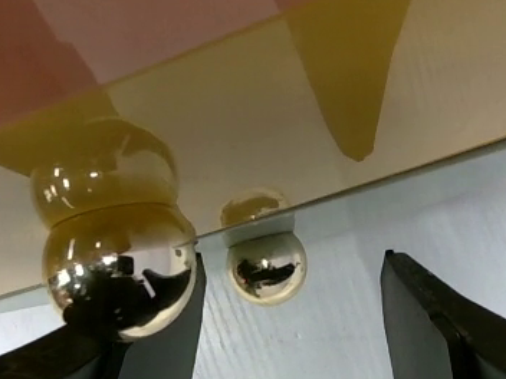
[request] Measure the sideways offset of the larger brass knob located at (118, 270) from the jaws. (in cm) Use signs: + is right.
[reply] -2.5
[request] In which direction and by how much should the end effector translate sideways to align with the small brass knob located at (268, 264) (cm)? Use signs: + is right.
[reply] -0.6
